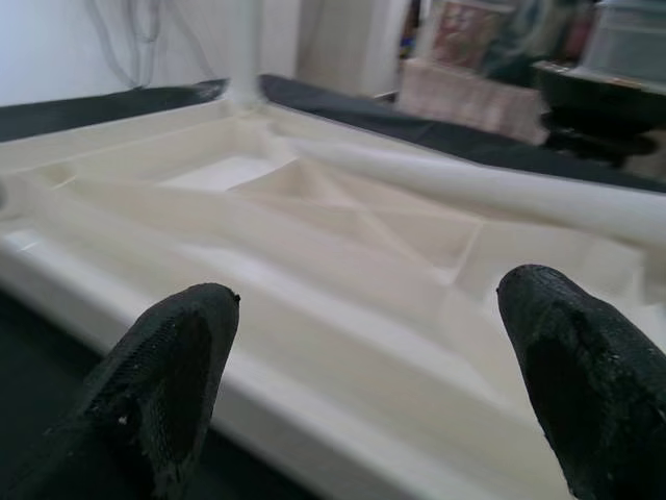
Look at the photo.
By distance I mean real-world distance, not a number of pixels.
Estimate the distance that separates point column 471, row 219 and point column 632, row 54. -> Best guess: 83.8 cm.
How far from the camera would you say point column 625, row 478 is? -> I'd say 6.1 cm.
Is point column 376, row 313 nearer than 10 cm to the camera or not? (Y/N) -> N
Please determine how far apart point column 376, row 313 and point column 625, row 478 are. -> It comes to 18.3 cm.
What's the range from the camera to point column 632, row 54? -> 87.4 cm.
